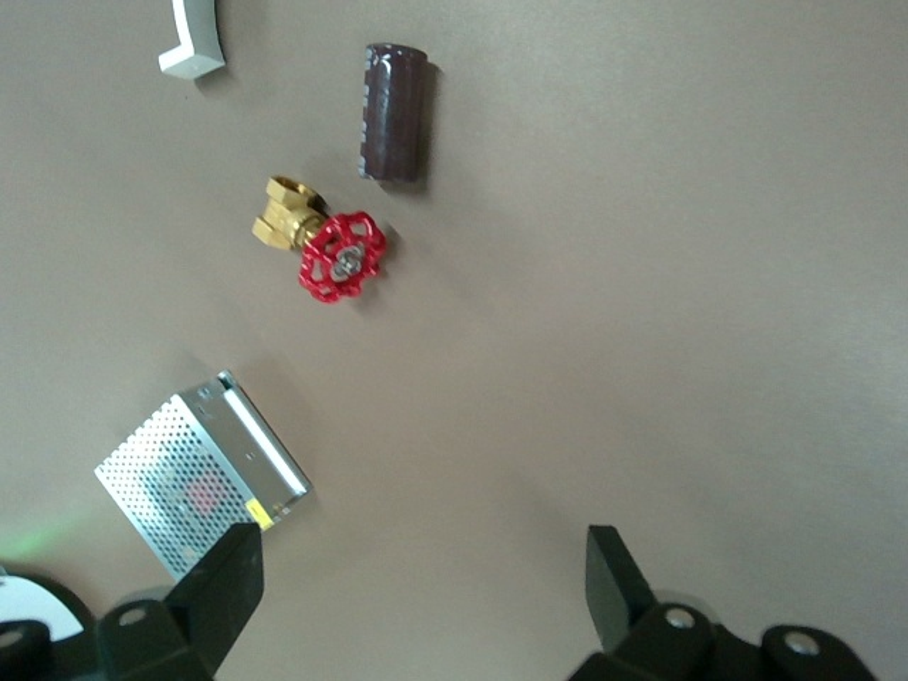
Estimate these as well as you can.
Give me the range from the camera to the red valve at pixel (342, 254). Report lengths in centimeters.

27.5

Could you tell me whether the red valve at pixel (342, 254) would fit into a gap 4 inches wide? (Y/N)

Y

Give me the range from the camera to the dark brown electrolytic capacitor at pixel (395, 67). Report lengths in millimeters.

255

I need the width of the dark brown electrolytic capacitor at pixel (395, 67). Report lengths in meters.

0.027

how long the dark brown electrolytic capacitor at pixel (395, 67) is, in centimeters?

6.0

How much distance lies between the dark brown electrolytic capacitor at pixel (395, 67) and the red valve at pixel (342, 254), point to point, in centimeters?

9.1

